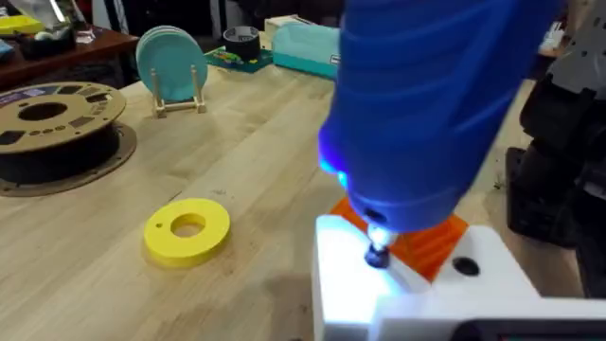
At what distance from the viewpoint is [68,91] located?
50.8 cm

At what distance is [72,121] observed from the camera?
43.4cm

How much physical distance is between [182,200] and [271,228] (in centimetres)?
10.9

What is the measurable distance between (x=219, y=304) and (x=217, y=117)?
36.8cm

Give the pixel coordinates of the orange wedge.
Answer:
(431, 241)

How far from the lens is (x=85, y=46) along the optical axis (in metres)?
1.195

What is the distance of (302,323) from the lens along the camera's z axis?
0.302 metres

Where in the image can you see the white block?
(416, 294)

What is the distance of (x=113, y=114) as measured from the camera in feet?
1.496

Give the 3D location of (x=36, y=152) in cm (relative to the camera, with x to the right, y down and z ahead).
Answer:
(-31.0, -2.6, 40.5)

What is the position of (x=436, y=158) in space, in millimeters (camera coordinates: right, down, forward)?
(42, -5, 108)

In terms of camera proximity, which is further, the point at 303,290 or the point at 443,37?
the point at 303,290

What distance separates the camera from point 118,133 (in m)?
0.537

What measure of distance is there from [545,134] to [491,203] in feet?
0.355

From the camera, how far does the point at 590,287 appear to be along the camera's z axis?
33.9cm

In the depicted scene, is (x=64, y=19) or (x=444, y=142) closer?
(x=444, y=142)

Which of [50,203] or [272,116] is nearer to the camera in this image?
[50,203]

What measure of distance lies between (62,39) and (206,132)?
2.962 feet

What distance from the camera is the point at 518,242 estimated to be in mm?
393

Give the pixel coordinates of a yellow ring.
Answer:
(186, 228)
